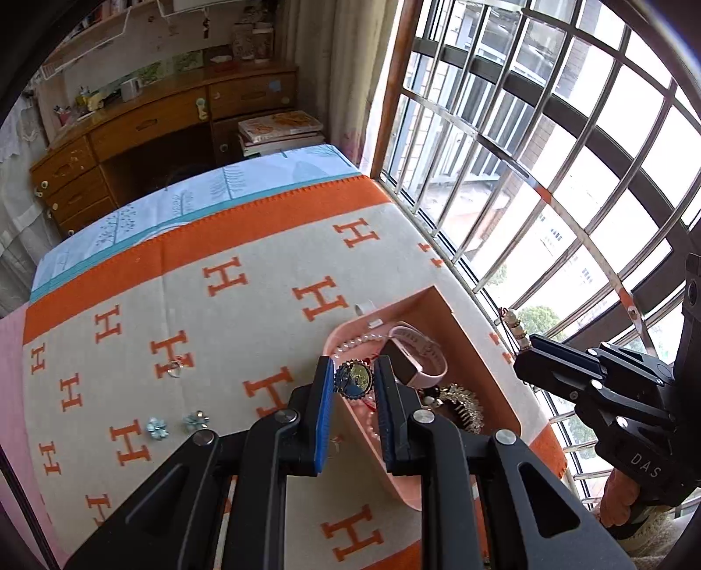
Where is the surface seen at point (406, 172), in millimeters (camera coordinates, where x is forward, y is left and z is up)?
(868, -203, 441)

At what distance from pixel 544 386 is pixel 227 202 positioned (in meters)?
0.419

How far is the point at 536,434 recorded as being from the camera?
22.7cm

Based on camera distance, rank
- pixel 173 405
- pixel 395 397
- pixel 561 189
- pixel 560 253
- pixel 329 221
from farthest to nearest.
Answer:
pixel 560 253
pixel 561 189
pixel 329 221
pixel 173 405
pixel 395 397

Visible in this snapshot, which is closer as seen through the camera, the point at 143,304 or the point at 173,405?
the point at 173,405

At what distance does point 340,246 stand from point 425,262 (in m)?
0.110

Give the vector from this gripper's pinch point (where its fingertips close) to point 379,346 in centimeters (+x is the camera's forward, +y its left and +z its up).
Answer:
(13.3, -3.1, -1.3)

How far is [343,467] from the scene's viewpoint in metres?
0.202

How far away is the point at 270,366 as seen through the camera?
24.2cm

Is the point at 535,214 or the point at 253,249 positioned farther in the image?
the point at 535,214

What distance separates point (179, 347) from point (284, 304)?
123mm

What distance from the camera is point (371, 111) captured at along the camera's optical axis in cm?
56.4

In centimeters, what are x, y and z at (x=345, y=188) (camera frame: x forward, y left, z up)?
(39.4, 0.6, 16.9)

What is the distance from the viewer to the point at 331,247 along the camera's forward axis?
1.071 feet

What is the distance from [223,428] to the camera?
0.670ft

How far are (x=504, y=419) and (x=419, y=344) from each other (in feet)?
0.381

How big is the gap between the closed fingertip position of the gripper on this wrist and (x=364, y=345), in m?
0.133

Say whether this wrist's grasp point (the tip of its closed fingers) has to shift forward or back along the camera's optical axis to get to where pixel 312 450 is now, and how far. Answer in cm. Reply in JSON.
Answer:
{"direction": "back", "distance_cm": 6.2}

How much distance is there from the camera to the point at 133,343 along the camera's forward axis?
22.6 cm

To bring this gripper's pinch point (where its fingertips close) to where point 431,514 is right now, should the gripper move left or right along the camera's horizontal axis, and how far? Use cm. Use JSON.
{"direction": "right", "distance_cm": 1.9}

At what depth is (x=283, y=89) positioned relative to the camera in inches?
30.40

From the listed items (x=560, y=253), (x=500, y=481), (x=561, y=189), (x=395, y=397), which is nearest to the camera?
(x=500, y=481)

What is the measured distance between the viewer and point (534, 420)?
0.776 ft

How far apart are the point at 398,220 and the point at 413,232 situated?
29mm

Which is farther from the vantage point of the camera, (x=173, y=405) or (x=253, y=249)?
(x=253, y=249)

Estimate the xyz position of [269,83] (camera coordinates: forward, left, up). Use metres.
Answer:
(0.726, 0.293, 0.788)

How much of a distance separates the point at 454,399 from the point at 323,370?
168 mm
